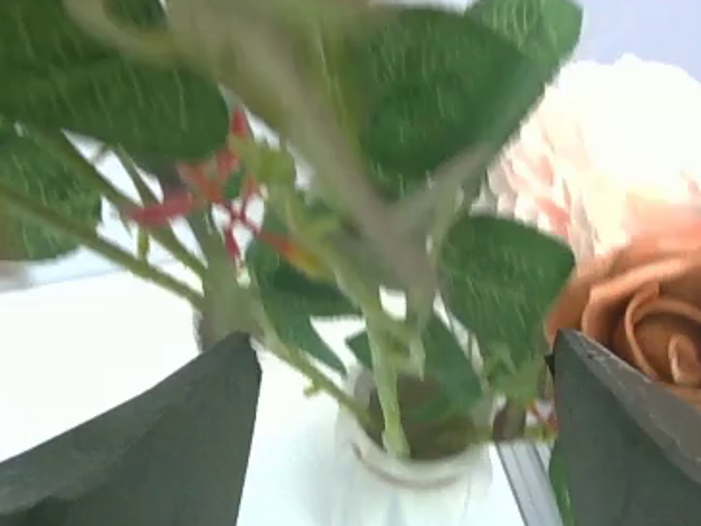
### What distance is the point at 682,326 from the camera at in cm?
14.0 centimetres

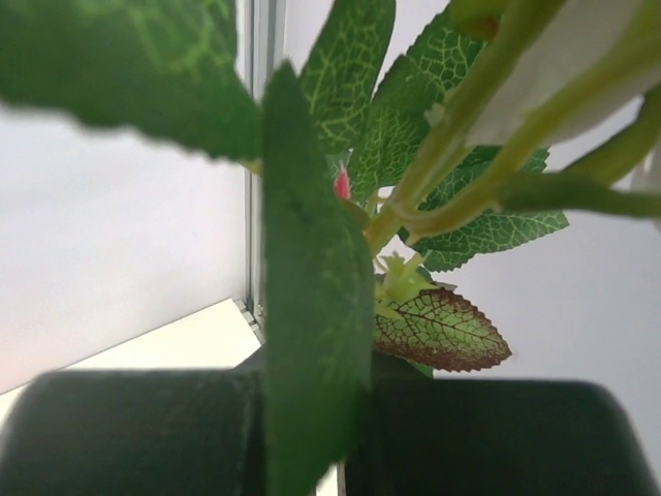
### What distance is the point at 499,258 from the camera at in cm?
29.4 centimetres

